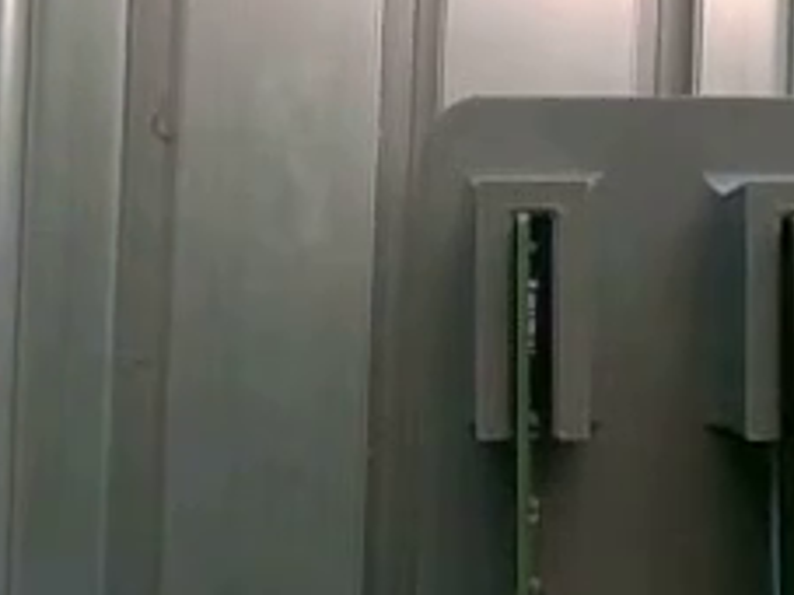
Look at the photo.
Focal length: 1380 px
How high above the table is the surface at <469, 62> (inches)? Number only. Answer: 0.0
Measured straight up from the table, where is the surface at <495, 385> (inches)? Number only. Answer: 1.1
